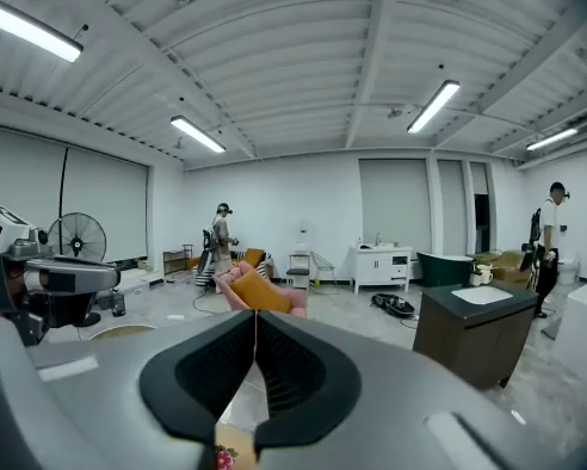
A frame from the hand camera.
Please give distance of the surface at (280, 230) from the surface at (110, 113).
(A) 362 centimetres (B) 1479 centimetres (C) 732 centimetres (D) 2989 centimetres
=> (A)
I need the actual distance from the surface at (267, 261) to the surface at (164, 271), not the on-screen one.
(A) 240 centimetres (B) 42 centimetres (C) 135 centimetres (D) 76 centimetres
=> (A)
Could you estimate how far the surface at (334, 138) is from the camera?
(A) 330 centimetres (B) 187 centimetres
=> (A)
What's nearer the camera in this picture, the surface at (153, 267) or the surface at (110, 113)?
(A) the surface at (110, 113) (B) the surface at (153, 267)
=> (A)
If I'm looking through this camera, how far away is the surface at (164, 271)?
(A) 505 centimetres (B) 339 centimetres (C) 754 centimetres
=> (B)
